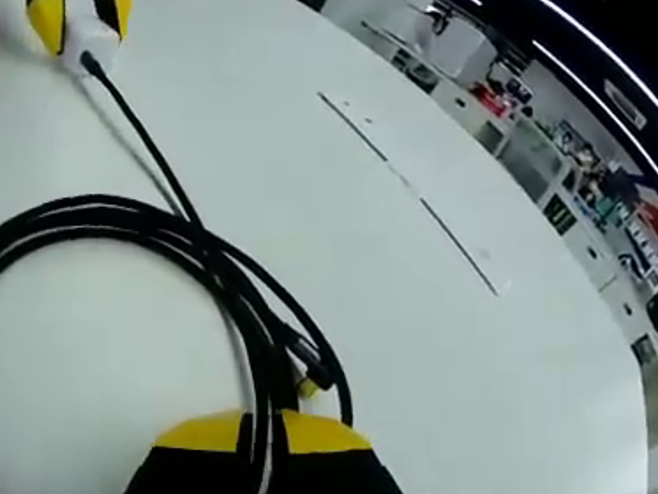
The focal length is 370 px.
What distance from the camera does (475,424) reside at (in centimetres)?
19.9

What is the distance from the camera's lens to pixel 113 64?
24.0 centimetres

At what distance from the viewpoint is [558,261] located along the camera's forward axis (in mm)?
610

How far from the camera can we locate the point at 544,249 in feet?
1.939

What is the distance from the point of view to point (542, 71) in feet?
17.573

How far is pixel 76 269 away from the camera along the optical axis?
0.409 feet

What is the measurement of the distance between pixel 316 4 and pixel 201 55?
9.213 ft

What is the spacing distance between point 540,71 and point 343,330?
7.215 meters

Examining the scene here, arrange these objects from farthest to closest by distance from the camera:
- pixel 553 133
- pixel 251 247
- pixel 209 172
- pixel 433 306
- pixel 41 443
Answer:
pixel 553 133 > pixel 433 306 > pixel 209 172 > pixel 251 247 > pixel 41 443

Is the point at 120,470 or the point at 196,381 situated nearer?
the point at 120,470

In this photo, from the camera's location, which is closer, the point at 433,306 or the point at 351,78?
the point at 433,306

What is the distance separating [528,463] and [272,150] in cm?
29.8

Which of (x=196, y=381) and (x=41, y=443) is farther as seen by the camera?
(x=196, y=381)

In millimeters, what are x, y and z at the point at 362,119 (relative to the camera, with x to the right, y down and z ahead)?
(45, -157, 441)

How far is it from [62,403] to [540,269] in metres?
0.571

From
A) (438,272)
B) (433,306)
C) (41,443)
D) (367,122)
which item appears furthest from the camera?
(367,122)

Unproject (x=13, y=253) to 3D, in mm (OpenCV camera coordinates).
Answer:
(-120, 2, 106)

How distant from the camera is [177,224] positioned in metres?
0.156

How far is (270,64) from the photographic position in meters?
0.418

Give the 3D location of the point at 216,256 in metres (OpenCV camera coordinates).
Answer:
(-0.049, 0.004, 0.158)

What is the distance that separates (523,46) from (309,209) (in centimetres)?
674.4

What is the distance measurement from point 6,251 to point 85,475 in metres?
0.091

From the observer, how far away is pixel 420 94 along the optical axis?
89.9cm
